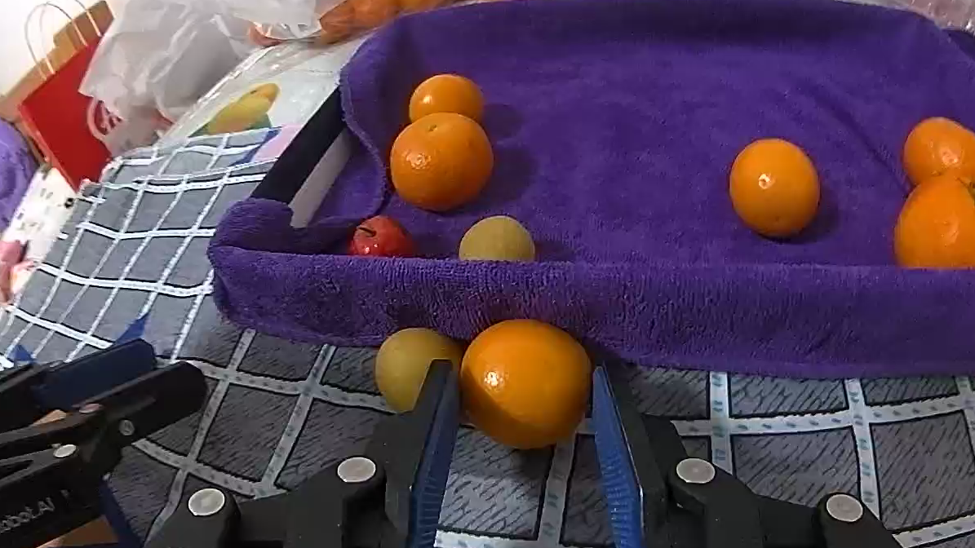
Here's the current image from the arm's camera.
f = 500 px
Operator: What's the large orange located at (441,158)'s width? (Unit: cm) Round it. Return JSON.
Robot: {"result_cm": 4}
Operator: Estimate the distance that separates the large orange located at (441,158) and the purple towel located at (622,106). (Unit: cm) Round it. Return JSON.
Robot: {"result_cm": 10}
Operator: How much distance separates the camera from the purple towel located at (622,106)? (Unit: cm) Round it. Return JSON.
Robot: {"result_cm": 23}
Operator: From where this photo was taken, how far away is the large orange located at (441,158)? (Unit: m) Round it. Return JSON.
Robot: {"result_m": 0.18}
